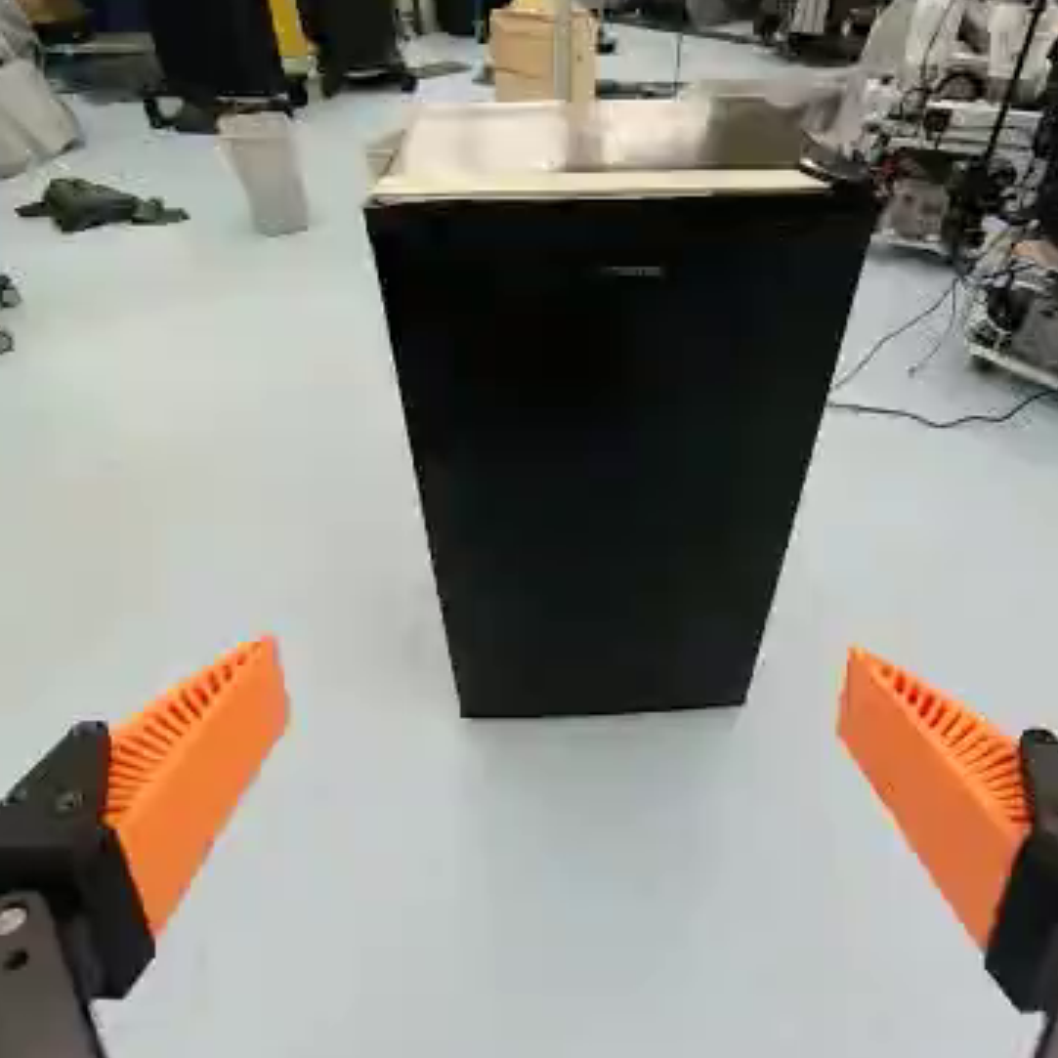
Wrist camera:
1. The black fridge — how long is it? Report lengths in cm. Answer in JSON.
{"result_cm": 84}
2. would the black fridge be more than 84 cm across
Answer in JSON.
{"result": false}
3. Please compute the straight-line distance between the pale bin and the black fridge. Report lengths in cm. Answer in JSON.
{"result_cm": 250}
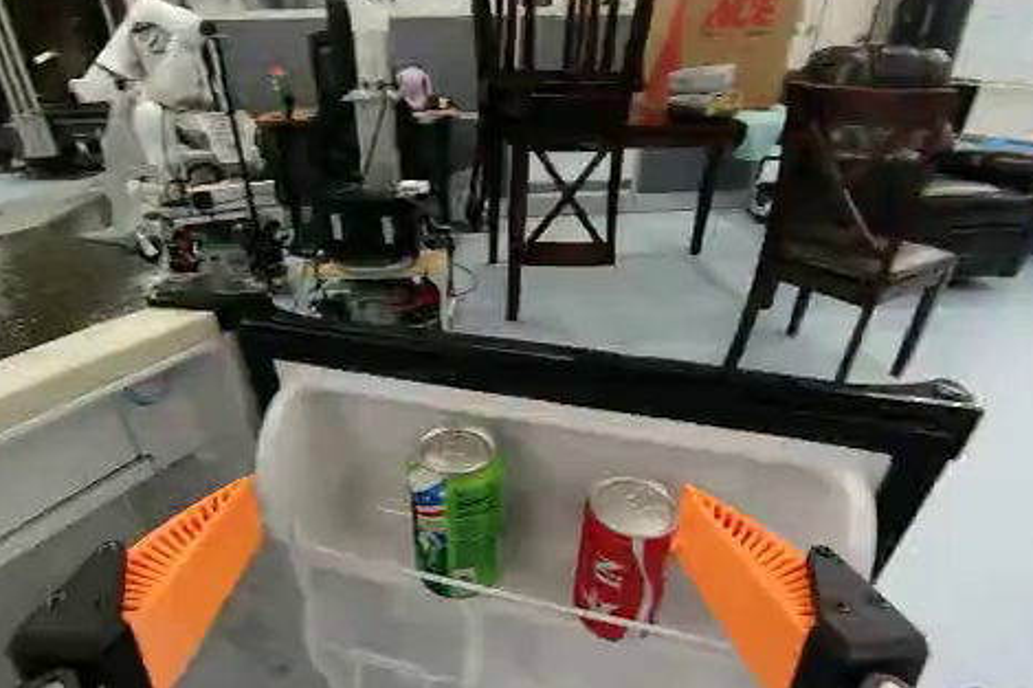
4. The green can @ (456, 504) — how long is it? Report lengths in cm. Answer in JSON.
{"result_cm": 10}
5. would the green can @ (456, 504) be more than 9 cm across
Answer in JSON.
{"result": false}
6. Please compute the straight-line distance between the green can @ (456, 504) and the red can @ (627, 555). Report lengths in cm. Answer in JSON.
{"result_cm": 11}
